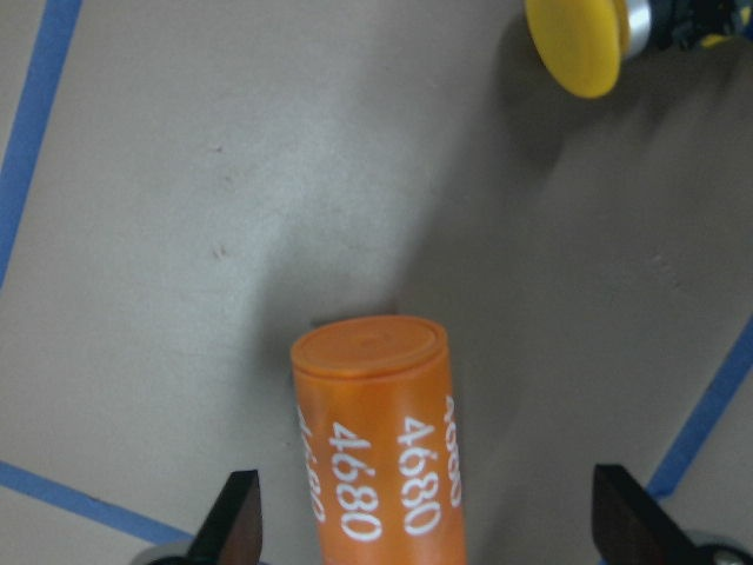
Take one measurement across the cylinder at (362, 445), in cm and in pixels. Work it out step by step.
Physical span ≈ 4.5 cm
Edges: (305, 452), (457, 436)
Span in the image = √((457 - 305)² + (452 - 436)²) = 153 px
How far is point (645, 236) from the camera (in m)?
0.18
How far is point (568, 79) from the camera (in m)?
0.15
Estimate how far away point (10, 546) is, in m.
0.20
